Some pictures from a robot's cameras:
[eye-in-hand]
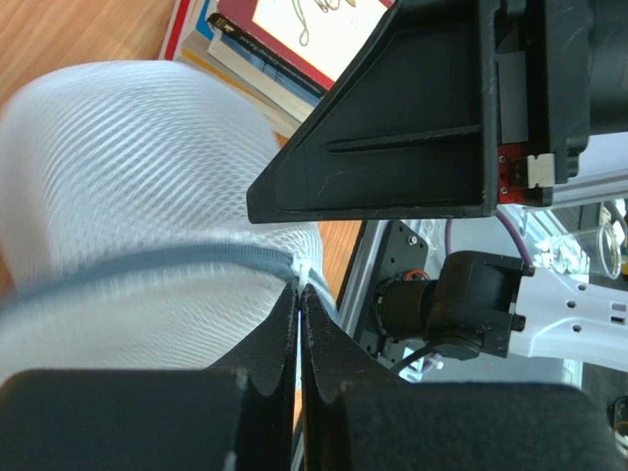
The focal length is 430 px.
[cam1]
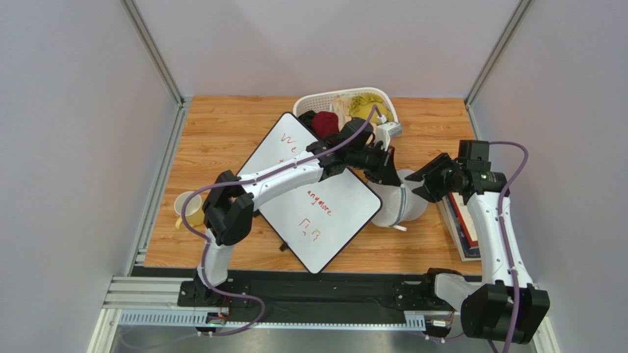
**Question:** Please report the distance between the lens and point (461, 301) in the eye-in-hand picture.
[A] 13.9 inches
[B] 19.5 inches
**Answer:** [A]

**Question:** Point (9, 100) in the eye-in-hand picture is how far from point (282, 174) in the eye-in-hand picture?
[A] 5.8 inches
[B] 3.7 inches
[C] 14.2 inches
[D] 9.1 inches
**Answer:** [D]

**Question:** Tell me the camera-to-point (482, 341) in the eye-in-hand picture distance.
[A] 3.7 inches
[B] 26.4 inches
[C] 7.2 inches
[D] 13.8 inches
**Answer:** [D]

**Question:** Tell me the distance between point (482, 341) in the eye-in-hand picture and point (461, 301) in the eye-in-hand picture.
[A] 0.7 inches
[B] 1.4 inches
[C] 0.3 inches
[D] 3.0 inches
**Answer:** [B]

